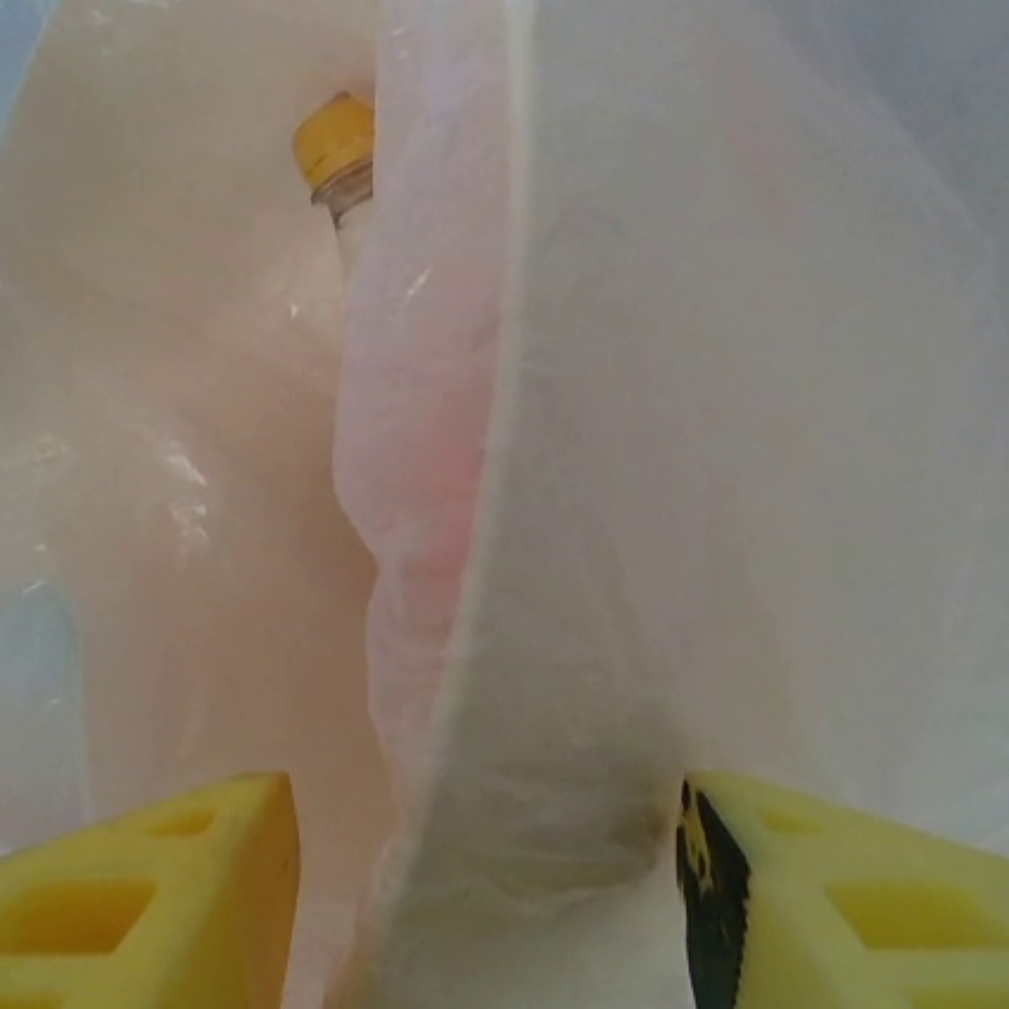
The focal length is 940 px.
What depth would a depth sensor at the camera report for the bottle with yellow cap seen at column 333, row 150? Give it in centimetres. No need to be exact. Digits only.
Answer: 25
